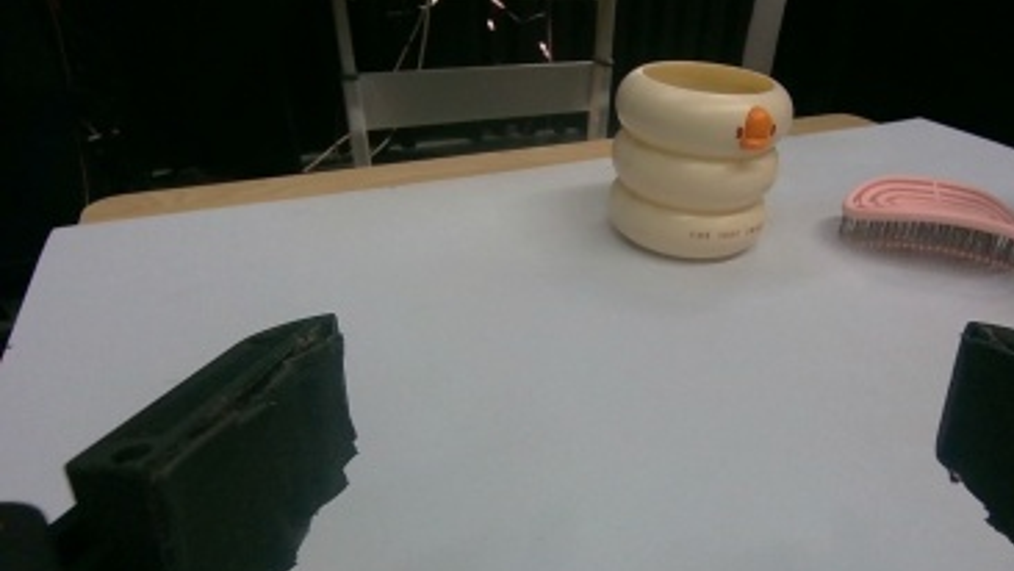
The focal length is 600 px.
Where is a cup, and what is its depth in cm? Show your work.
Position in the image: (702, 159)
Endpoints: (614, 154), (777, 167)
Size in the image = √((777 - 614)² + (167 - 154)²) = 164 px
Real size ≈ 9.6 cm
Distance from the camera = focal length × real size / size in the image = 600 × 9.6 / 164 = 35.1 cm
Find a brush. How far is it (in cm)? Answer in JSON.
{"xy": [940, 223], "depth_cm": 37.8}
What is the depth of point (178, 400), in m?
0.07
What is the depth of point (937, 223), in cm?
38.2
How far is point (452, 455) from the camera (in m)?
0.23
